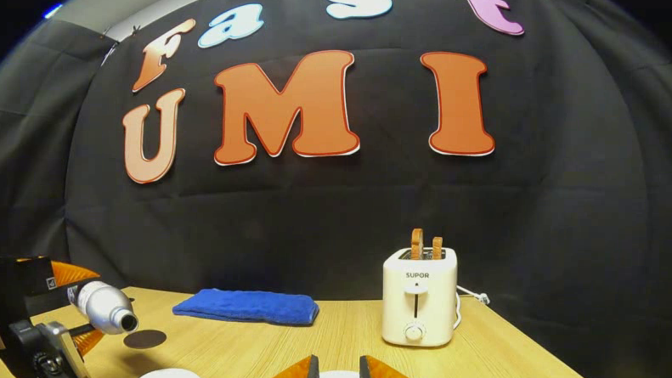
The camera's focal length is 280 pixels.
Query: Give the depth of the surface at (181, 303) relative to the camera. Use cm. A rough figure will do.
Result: 56
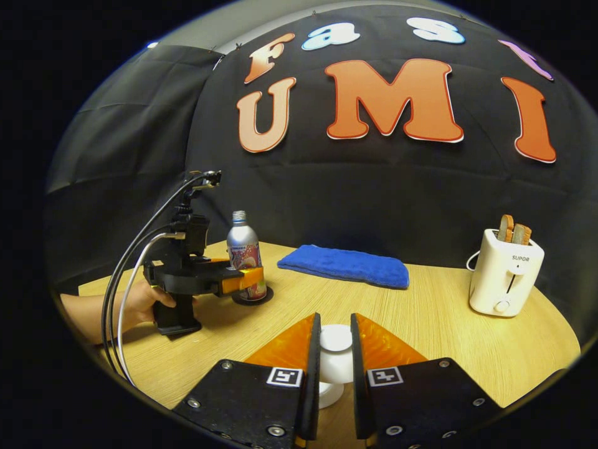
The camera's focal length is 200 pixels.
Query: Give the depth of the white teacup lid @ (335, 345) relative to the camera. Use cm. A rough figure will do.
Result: 10
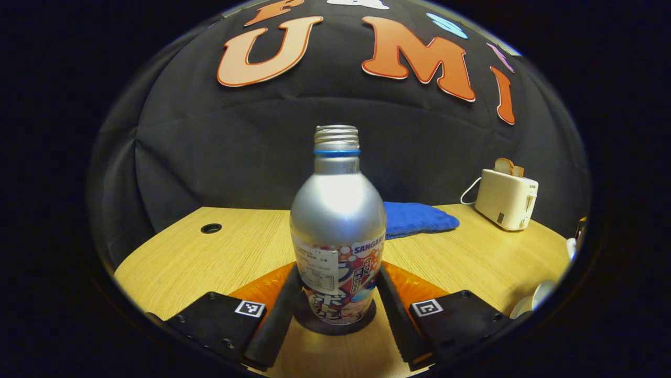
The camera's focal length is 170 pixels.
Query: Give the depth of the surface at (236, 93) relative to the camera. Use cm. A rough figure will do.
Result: 29
